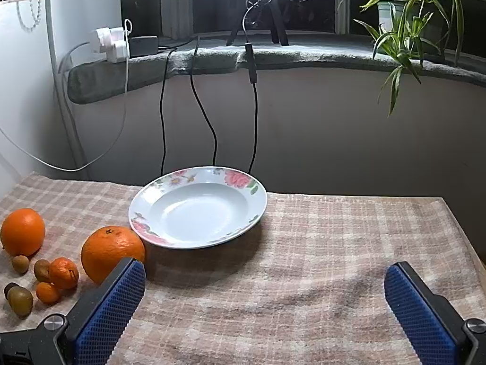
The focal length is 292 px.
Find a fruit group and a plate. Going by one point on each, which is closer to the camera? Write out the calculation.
Fruit group: at (42, 273), depth ~ 25.5 cm
Plate: at (147, 233), depth ~ 31.1 cm
Compare the depths: 25.5 < 31.1
Answer: fruit group
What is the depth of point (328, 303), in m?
0.253
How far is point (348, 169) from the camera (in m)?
0.537
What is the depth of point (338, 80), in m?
0.460
